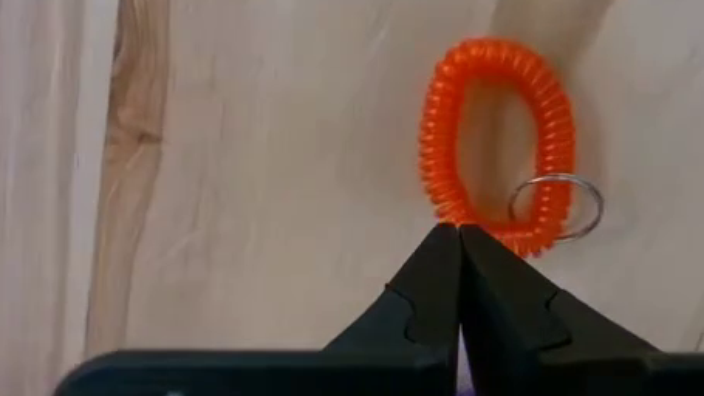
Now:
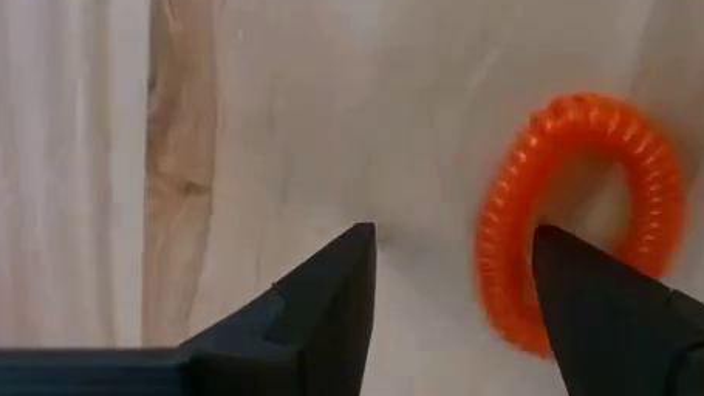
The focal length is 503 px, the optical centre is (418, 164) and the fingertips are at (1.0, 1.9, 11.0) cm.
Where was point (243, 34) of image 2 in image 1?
[193, 9]
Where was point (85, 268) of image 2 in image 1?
[46, 211]
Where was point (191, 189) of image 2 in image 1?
[144, 137]
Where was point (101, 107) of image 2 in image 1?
[73, 67]
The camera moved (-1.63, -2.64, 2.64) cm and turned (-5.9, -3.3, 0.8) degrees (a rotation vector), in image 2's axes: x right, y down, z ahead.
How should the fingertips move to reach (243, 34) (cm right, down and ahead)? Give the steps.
In image 1: (193, 9)
Lens distortion: small
With the camera's turn undone = (193, 9) rotated by (5.9, 3.3, -0.8) degrees = (217, -42)
Shift in y = -42 − 34 = -76 px
Pixels from centre = -42 − 164 = -206 px
Depth = (focal length × move down − pixels from centre × move ahead) / shift = (503 × (-2.64) − (-206) × 2.64) / (-76) = (-1327.92 − (-543.84)) / (-76) = -784.08 / (-76) = 10.3 cm
Right of the camera = (x − centre x) × depth / focal length = (243 − 418) × 10.3 / 503 = -3.6 cm
Down from the camera = (y − centre y) × depth / focal length = (34 − 164) × 10.3 / 503 = -2.7 cm
From the fingertips = (right, down, depth) − fingertips = (-3.6, -2.7, 10.3) − (1.0, 1.9, 11.0) = (-4.6, -4.6, -0.7) cm
Would closing now pinch that exact spot? no
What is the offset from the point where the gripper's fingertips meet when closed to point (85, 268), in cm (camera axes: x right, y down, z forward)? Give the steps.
In image 1: (46, 211)
Lens distortion: small
With the camera's turn undone = (46, 211) rotated by (5.9, 3.3, -0.8) degrees = (91, 163)
Shift in y = 163 − 268 = -105 px
Pixels from centre = 163 − 164 = -1 px
Depth = (focal length × move down − pixels from centre × move ahead) / shift = (503 × (-2.64) − (-1) × 2.64) / (-105) = (-1327.92 − (-2.64)) / (-105) = -1325.28 / (-105) = 12.6 cm
Right of the camera = (x − centre x) × depth / focal length = (85 − 418) × 12.6 / 503 = -8.3 cm
Down from the camera = (y − centre y) × depth / focal length = (268 − 164) × 12.6 / 503 = 2.6 cm
From the fingertips = (right, down, depth) − fingertips = (-8.3, 2.6, 12.6) − (1.0, 1.9, 11.0) = (-9.3, 0.7, 1.6) cm
Would closing now pinch that exact spot? no
